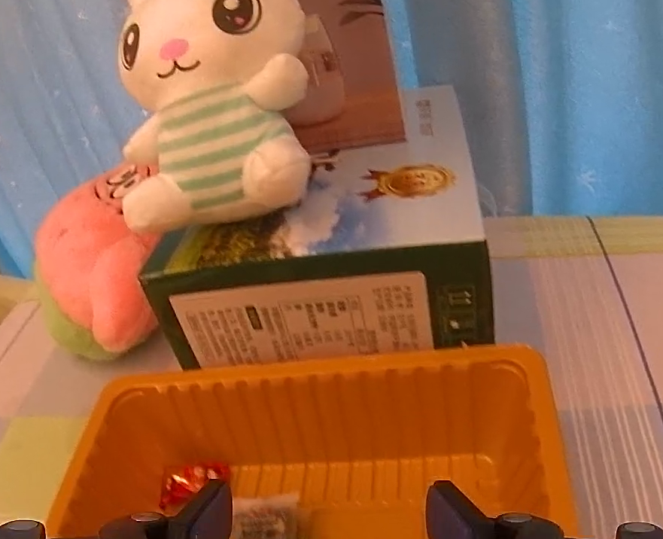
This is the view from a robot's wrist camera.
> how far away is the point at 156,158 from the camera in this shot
33.0 centimeters, roughly.
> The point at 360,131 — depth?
40.2 centimeters.
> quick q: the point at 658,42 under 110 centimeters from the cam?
Yes.
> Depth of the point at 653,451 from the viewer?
29.3 centimeters.
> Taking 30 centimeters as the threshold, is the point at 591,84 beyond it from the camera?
Yes.
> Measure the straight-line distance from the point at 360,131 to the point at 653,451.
Somewhere around 29.4 centimeters.
